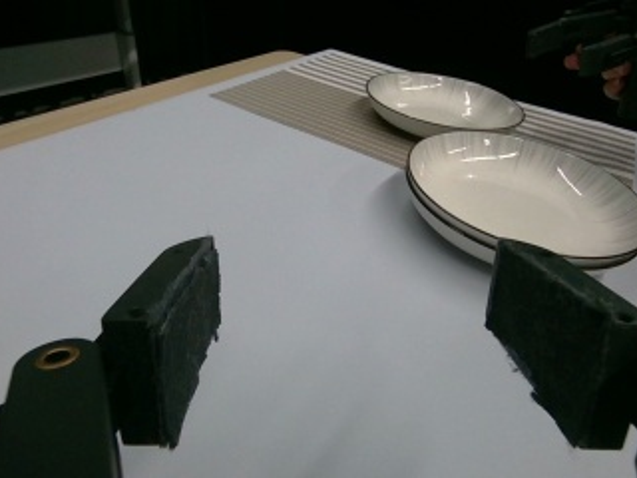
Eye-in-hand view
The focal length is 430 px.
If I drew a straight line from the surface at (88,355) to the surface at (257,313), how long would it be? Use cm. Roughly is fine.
~19 centimetres
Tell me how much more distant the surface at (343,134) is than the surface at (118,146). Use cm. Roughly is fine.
Approximately 7 centimetres.
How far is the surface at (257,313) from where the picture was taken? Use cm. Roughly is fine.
Close to 25 centimetres.
